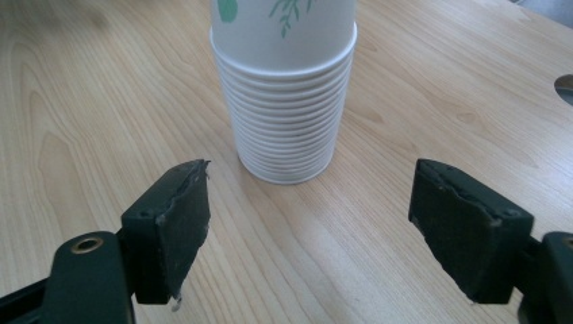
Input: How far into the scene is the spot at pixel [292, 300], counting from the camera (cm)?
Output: 16.1
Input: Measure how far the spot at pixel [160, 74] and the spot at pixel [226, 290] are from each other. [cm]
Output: 20.2
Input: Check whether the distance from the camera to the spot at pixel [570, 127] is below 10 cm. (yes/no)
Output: no
